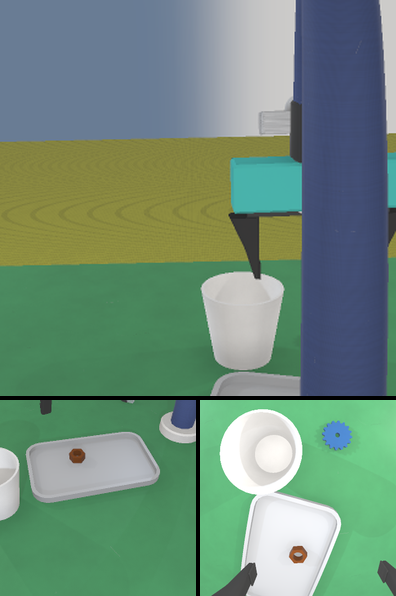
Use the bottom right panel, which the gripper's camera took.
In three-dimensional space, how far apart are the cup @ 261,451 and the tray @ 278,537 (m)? 0.136 m
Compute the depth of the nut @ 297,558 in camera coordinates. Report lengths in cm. 27.0 cm
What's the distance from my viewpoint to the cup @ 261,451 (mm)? 238 mm
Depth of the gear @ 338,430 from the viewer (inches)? 8.7 in
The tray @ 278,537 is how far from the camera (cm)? 26.8 cm
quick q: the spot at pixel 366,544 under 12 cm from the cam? no
